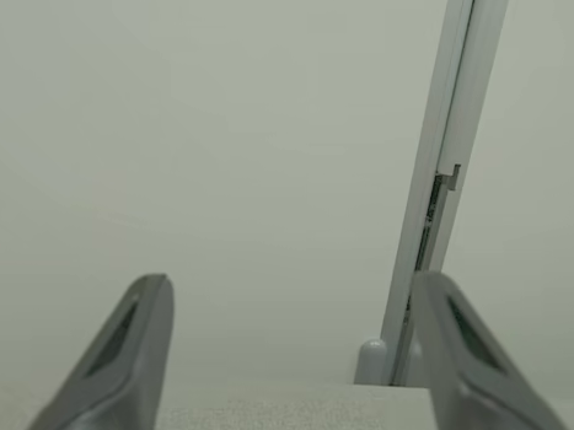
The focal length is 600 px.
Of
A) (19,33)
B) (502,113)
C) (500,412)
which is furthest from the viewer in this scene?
(502,113)

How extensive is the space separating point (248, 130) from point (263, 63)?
81 millimetres

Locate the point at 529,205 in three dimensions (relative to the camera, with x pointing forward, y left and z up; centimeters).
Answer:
(79.5, -32.5, 1.2)

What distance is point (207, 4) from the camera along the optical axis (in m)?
0.692

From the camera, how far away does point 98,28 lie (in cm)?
68.8

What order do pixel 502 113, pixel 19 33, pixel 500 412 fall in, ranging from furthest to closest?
pixel 502 113, pixel 19 33, pixel 500 412

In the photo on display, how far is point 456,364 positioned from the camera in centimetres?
8.2

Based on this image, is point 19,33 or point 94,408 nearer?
point 94,408

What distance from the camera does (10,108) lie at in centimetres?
70.7

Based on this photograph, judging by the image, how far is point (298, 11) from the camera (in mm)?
703

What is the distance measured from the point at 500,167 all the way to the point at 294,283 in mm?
310

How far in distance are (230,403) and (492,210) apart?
48.6 centimetres

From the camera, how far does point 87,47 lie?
27.31 inches

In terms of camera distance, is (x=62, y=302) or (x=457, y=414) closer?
(x=457, y=414)

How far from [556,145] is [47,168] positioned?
2.099 feet

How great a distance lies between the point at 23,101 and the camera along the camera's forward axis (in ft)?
2.313

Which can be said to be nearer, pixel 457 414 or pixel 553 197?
pixel 457 414

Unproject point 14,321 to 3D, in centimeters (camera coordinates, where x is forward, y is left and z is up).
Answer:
(79.0, 35.8, -14.0)

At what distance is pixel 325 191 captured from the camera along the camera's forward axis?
770 mm

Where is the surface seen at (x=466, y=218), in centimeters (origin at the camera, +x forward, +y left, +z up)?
(79.5, -24.0, -0.4)

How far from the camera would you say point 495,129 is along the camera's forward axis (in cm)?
76.3

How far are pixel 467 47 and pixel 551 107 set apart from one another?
0.136 m

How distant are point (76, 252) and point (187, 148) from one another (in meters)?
0.197
